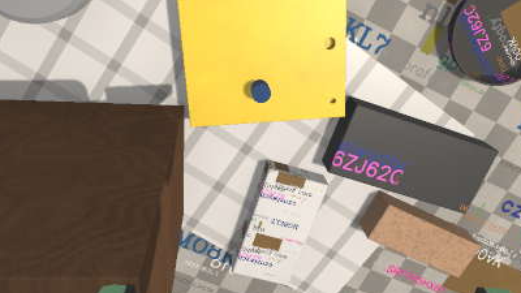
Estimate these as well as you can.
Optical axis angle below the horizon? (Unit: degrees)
69 degrees.
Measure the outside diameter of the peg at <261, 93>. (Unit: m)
0.013 m.
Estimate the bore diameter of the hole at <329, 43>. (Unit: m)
0.009 m.
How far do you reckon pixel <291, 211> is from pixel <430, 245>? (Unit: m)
0.121 m.
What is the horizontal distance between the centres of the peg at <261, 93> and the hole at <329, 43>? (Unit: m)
0.059 m.
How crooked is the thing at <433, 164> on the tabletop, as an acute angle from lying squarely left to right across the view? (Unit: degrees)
19 degrees.
